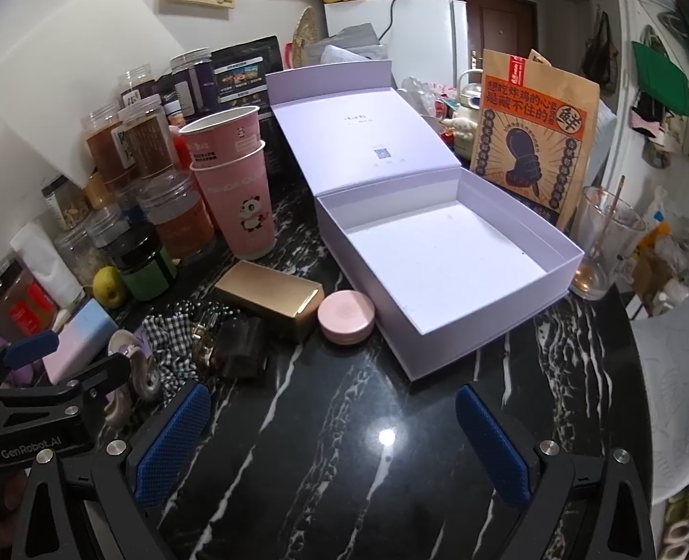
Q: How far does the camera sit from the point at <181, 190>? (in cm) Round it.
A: Roughly 31 centimetres.
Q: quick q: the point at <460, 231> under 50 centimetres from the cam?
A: Yes.
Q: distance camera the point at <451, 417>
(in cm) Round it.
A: Roughly 20 centimetres.
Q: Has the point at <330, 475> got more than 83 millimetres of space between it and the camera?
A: Yes.
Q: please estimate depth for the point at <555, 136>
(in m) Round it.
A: Roughly 0.26 metres.
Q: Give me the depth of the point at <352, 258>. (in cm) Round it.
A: Roughly 28 centimetres.
